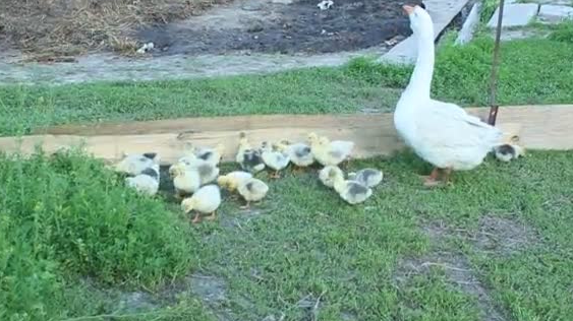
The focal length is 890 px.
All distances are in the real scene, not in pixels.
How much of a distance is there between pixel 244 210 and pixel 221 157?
1.81 feet

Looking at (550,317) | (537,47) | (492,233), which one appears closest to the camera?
(550,317)

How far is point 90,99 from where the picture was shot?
553 centimetres

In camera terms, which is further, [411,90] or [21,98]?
[21,98]

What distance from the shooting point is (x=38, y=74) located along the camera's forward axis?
6486mm

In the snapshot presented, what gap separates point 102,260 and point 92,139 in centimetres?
125

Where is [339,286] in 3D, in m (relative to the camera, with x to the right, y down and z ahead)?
(0.19, 0.46, 3.20)

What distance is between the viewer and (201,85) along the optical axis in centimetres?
587

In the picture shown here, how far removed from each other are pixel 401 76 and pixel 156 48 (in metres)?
2.39

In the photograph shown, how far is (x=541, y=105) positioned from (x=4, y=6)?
214 inches

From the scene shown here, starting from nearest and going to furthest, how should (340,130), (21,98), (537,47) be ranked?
(340,130), (21,98), (537,47)

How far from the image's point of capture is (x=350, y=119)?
461 cm

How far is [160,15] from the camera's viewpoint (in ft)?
27.9

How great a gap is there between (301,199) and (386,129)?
2.66ft

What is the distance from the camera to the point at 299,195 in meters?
4.03

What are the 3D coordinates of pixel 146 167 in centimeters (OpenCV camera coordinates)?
(-63, 3, 396)

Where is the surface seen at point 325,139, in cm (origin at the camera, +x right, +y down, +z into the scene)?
(19, -10, 428)

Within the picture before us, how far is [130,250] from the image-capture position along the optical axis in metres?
3.13

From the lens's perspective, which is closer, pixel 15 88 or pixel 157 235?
pixel 157 235

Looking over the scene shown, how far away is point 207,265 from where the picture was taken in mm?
3378

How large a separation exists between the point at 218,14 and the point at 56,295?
6.19 m

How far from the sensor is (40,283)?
2.68 m

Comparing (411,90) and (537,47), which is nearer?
(411,90)
